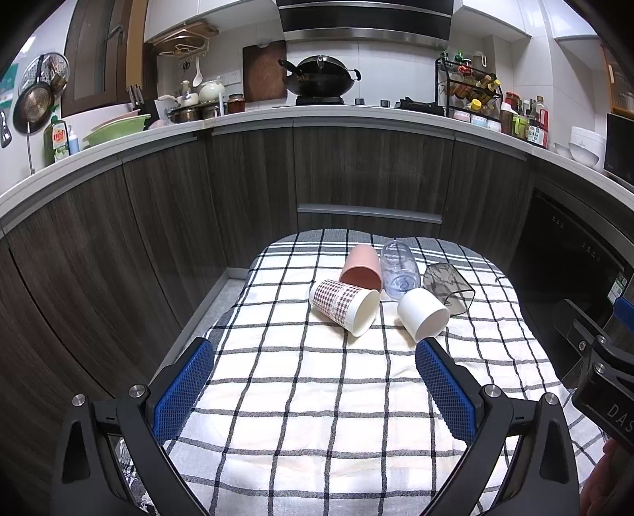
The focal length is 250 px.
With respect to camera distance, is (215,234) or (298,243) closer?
(298,243)

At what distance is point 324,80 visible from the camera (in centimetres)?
83.3

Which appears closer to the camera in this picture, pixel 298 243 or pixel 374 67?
pixel 298 243

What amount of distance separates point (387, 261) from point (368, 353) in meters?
0.200

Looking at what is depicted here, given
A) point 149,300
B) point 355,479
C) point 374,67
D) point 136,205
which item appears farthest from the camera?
point 374,67

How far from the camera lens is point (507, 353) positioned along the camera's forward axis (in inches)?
11.44

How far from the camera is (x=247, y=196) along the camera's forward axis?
0.984 metres

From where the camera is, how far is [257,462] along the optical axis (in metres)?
0.190

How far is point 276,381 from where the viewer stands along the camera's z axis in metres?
0.287

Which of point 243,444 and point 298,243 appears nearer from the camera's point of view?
point 243,444

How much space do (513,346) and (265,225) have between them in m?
0.980

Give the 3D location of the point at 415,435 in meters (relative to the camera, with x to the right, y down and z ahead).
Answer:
(0.117, 0.204, 0.213)

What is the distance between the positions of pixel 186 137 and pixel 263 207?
0.439 meters

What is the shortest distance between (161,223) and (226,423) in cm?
69.9

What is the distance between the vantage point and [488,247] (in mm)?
905

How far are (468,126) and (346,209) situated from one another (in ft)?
1.922

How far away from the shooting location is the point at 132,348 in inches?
22.23

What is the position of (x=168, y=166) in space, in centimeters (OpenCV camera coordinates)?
(-50.5, -31.8, 68.6)

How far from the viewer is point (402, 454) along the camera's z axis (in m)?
0.194

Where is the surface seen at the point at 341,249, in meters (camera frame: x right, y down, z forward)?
(0.057, -0.019, 0.570)

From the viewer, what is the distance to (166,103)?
3.396 ft

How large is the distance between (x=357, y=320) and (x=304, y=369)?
0.103 meters

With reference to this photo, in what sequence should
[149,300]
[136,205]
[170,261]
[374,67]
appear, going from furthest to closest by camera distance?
[374,67]
[170,261]
[149,300]
[136,205]
